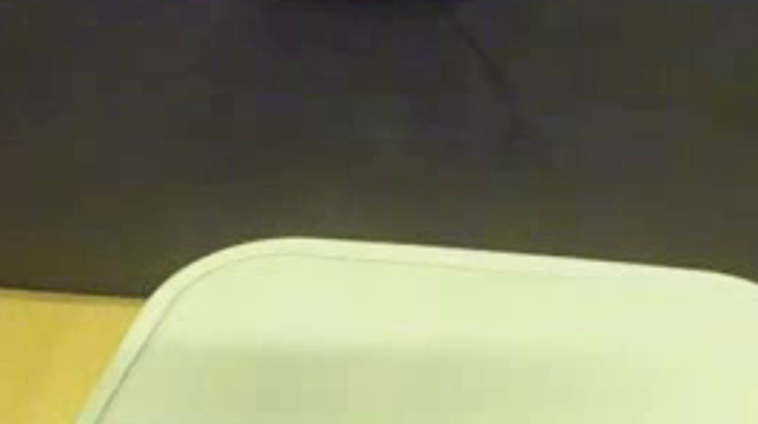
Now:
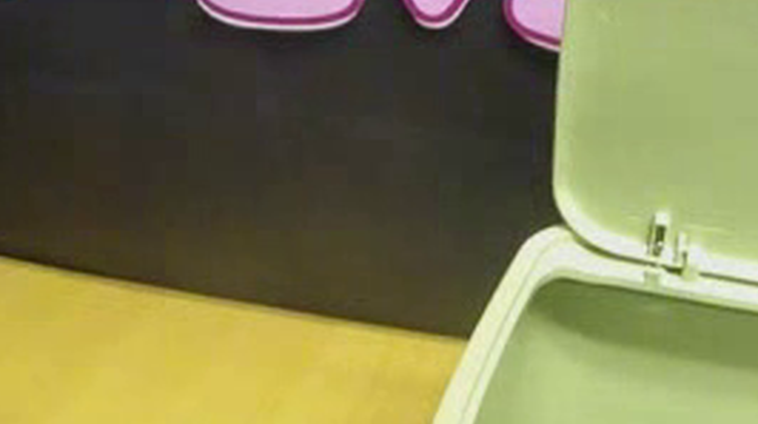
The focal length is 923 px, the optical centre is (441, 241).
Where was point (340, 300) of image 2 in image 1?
[83, 275]
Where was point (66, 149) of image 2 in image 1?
out of view
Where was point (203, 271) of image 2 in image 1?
out of view
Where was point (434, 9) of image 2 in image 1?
out of view
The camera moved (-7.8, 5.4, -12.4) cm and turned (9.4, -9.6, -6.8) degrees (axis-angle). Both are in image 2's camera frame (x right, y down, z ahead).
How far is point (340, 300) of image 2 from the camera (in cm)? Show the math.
Same point in image 1: (83, 275)
Lens distortion: too large to triangulate
Depth by eye ≈ 77.3 cm
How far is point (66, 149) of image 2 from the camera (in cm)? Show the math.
Same point in image 1: out of view, so can't triangulate
Depth by eye ≈ 70.1 cm
